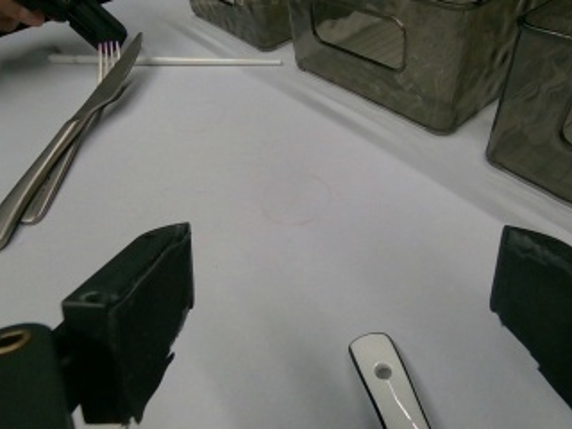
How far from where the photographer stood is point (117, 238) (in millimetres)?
222

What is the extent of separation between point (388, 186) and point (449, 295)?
2.82 inches

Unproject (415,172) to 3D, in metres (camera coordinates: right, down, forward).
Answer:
(0.073, -0.024, 0.216)

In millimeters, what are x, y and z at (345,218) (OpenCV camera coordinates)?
(32, 2, 203)

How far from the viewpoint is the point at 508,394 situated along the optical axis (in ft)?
0.442

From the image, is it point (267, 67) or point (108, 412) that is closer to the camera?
point (108, 412)

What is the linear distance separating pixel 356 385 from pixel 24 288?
6.96 inches

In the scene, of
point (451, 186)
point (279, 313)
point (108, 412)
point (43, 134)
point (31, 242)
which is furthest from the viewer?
point (43, 134)

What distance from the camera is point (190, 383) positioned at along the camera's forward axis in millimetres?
159

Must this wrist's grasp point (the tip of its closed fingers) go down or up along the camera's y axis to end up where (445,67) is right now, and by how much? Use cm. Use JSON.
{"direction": "up", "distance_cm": 8.6}

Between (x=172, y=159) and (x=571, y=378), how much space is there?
0.241m

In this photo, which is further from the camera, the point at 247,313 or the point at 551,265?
the point at 247,313

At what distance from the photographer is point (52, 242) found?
229mm

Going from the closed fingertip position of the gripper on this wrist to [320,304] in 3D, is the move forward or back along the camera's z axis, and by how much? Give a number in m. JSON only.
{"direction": "forward", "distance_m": 0.060}

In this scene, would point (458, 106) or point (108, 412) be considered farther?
point (458, 106)

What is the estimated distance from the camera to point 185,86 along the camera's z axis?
0.329 meters

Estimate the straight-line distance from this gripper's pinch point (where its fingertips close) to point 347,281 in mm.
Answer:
71

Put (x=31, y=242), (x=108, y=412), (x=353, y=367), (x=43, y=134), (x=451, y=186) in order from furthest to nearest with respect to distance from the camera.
(x=43, y=134), (x=31, y=242), (x=451, y=186), (x=353, y=367), (x=108, y=412)

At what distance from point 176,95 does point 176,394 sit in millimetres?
239

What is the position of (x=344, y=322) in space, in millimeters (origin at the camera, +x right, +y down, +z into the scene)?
(25, 46, 165)

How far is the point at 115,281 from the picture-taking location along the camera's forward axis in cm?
6.8

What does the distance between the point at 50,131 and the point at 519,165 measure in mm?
331

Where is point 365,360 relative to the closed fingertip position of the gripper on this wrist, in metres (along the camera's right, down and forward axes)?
(0.016, 0.048, 0.033)

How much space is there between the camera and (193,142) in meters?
0.272

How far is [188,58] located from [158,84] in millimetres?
45

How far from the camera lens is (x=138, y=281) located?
68 mm

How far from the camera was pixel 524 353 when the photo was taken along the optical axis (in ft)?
0.468
